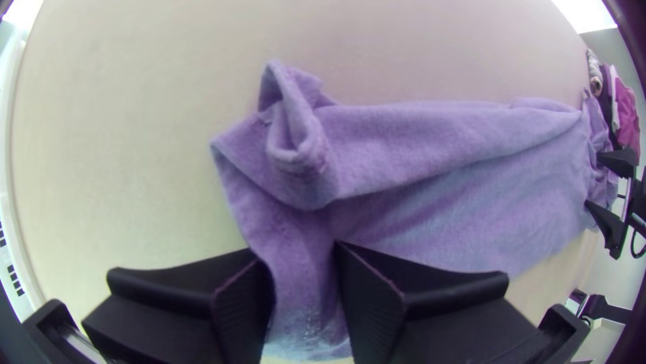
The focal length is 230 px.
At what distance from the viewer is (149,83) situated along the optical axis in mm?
94

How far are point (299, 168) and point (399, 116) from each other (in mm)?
52

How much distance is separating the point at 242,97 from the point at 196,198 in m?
0.054

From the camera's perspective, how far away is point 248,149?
0.102 m

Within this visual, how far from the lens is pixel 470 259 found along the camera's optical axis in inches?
4.49

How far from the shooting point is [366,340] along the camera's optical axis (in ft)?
0.207

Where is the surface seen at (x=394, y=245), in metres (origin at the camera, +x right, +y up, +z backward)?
(0.045, -0.031, -0.111)

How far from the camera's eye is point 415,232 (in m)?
0.111

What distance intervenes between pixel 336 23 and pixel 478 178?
0.385 ft

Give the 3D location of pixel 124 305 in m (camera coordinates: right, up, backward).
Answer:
(-0.043, -0.028, -0.036)

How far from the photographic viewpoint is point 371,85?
0.106 metres

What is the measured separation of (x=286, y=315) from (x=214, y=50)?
130 mm

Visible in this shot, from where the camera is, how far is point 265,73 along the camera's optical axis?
99mm

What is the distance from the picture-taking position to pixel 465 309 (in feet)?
0.125

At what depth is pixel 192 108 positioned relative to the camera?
99 mm

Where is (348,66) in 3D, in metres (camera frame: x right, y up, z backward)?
(0.021, 0.060, -0.103)

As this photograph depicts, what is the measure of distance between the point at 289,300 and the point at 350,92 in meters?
0.100

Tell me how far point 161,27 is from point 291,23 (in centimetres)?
7.5
